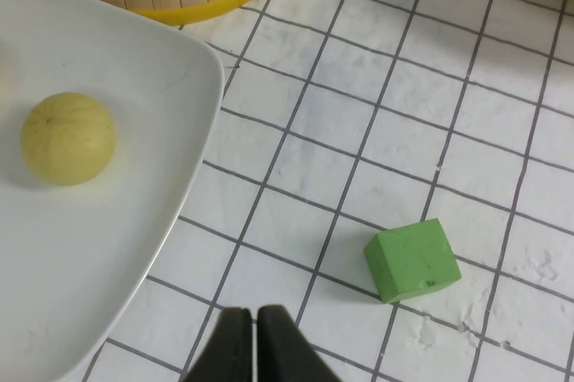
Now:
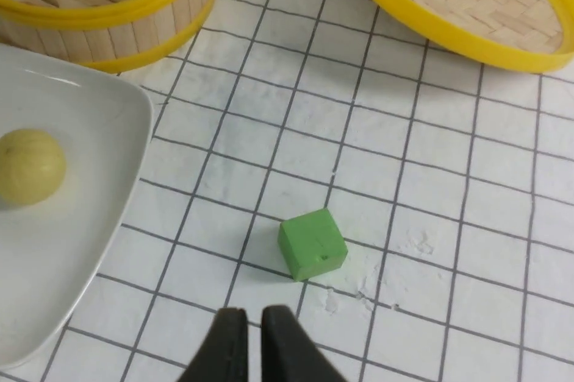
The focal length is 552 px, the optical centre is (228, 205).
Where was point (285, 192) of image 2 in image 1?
[377, 188]
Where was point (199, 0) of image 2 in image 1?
out of view
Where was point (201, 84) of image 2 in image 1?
[280, 44]
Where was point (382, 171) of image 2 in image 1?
[499, 169]
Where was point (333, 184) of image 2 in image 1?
[437, 183]
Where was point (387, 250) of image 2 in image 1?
[499, 272]
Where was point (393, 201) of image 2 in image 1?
[510, 209]
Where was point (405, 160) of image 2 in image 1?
[528, 157]
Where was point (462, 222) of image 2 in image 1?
out of view
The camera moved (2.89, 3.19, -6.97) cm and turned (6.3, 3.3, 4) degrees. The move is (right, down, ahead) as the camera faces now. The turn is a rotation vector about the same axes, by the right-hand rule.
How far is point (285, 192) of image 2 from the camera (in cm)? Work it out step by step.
In image 1: (377, 188)
Lens distortion: small
Without the rotation = (377, 188) rotated by (-6.3, -3.3, -4) degrees = (344, 239)
Disparity in x = 344 - 285 = 59 px
Pixels from centre = 344 - 228 = 116 px
Depth = (focal length * move right - pixels from centre * move ahead) / disparity = (552 * 2.89 - 116 * (-6.97)) / 59 = (1595.28 - (-808.52)) / 59 = 2403.8 / 59 = 40.7 cm
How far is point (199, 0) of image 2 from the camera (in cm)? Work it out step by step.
In image 1: out of view, so can't triangulate
Estimated depth ~ 46.3 cm
